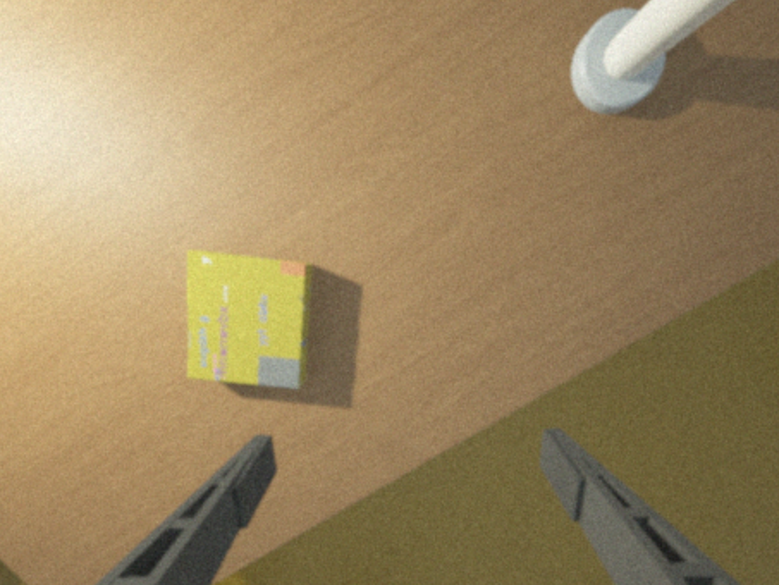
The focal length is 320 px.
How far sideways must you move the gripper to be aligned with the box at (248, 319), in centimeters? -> Probably 17.8 cm to the left.
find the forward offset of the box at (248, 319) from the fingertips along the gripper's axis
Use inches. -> Roughly 9.9 in ahead of the tips.
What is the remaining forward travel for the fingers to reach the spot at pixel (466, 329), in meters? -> That'd be 0.282 m.
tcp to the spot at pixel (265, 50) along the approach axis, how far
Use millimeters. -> About 305 mm.
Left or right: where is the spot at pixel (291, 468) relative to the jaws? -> Confirmed: left.
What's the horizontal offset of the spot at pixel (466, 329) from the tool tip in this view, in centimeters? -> 7.6 cm to the right to line up with the spot at pixel (466, 329).
